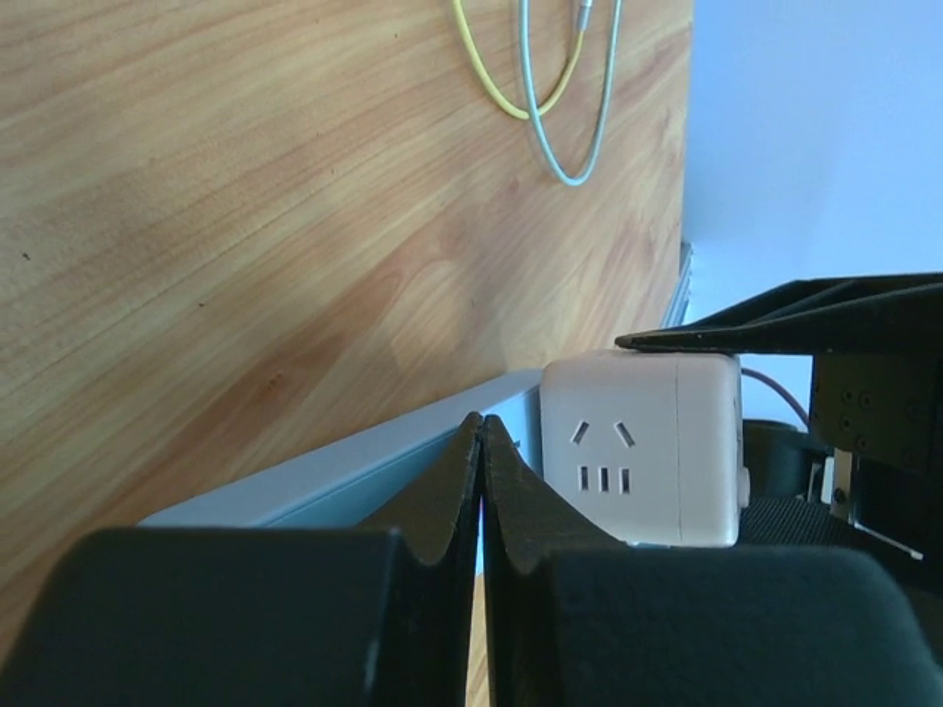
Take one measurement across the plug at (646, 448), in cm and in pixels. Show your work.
True size ≈ 5.8 cm
Endpoints: (542, 448), (741, 448)
Size in the image = 741 - 542 = 199 px
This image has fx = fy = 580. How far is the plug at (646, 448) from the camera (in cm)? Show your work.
Distance = focal length * true size / size in the image = 580 * 5.8 / 199 = 16.9 cm
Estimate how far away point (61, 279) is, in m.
0.08
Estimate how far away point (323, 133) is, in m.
0.13
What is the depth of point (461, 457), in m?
0.12
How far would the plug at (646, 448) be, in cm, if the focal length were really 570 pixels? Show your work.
Distance = focal length * true size / size in the image = 570 * 5.8 / 199 = 16.6 cm
